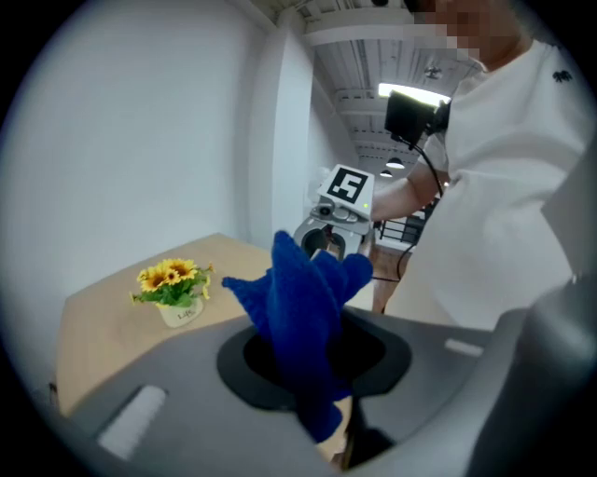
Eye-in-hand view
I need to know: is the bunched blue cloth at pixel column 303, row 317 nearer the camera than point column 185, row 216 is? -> Yes
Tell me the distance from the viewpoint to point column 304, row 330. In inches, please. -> Around 2.5in
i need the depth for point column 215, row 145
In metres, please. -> Around 0.693m
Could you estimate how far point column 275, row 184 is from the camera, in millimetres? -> Around 951mm
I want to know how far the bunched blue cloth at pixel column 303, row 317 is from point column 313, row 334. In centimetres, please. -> Around 1.2cm
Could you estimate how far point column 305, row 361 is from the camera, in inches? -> Around 2.5in
